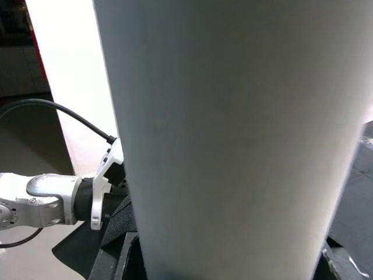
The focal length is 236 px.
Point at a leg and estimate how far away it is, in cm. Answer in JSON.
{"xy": [233, 135], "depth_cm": 4.4}
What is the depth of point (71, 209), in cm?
27.4
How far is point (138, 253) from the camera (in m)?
0.067
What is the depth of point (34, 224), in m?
0.276
